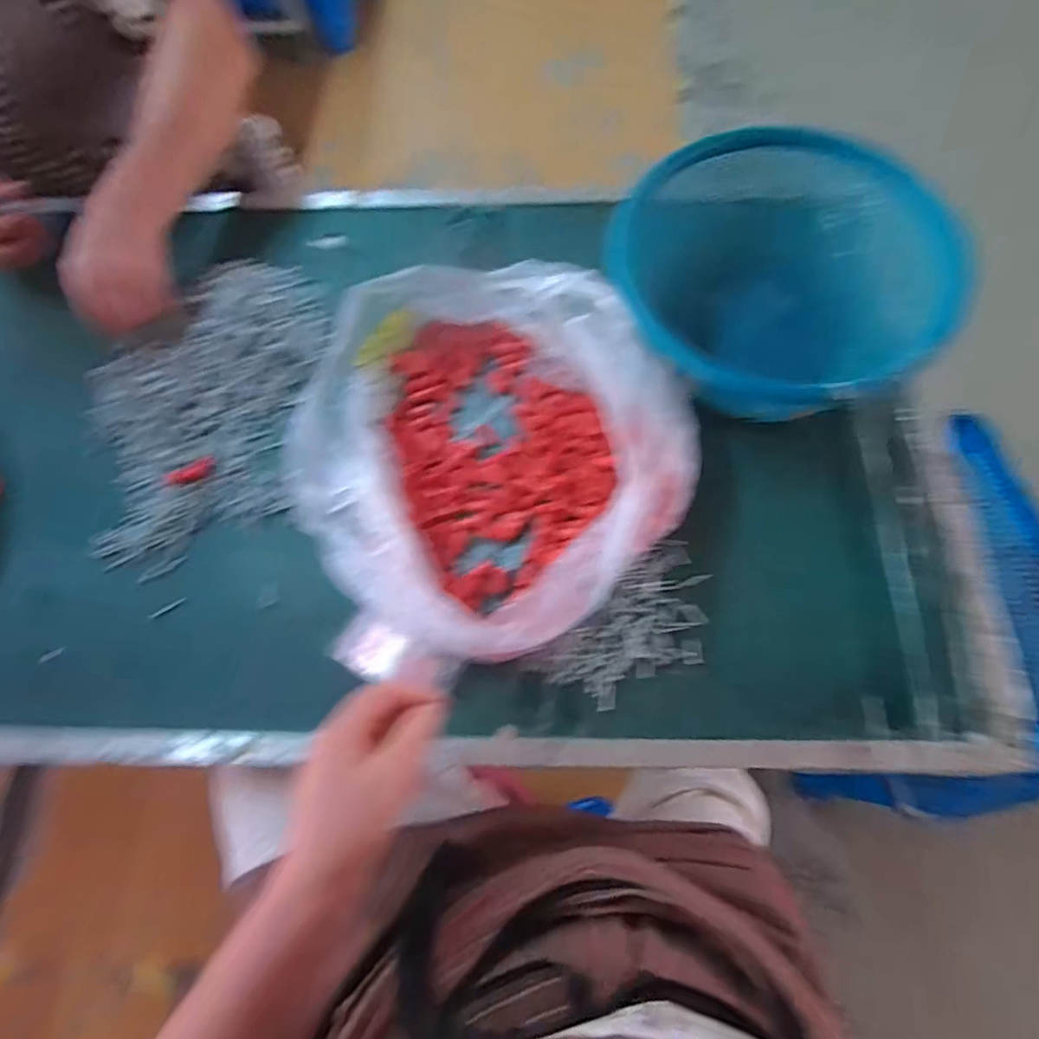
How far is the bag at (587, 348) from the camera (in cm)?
50.5
